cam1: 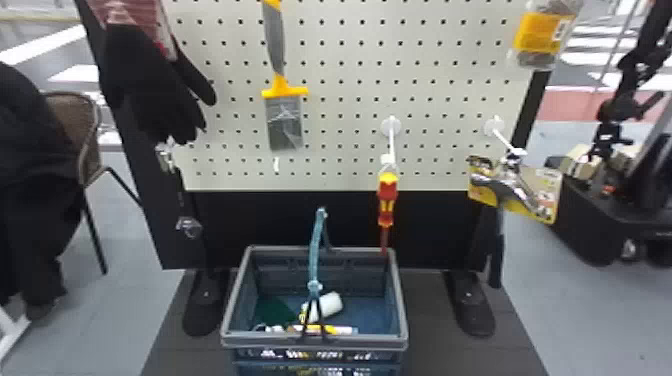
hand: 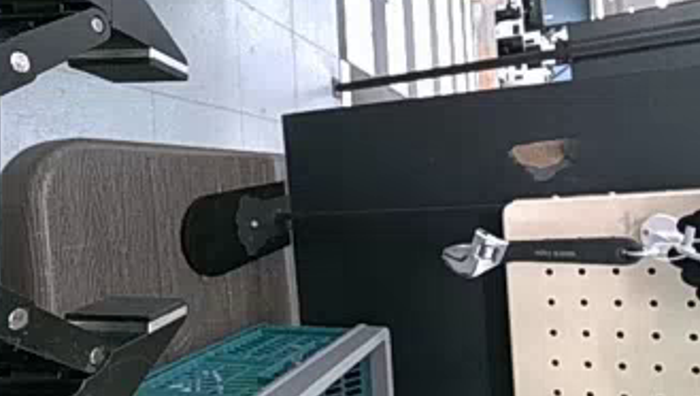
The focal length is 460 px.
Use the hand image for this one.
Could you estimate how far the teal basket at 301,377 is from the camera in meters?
About 0.336 meters

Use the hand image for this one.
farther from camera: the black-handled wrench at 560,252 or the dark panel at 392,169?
The dark panel

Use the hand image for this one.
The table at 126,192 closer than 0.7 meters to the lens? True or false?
True

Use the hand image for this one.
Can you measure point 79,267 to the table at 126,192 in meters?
About 0.067 meters

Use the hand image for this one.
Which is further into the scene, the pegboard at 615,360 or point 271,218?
Point 271,218

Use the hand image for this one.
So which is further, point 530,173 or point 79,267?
Point 530,173

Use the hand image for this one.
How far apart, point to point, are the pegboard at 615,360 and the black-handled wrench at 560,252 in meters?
About 0.149 meters

